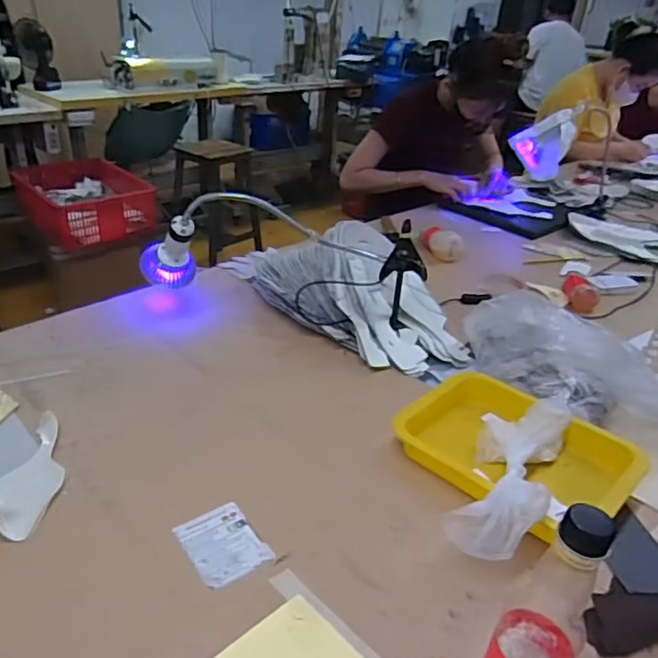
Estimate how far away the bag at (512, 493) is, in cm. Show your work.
Endpoints: (538, 400), (481, 559)
Real size: about 19.4 cm
Size in pixels = sqrt((538 - 481)^2 + (559 - 400)^2) = 169 px
Focal length: about 600 px
Distance = focal length * real size / size in pixels = 600 * 19.4 / 169 = 68.9 cm
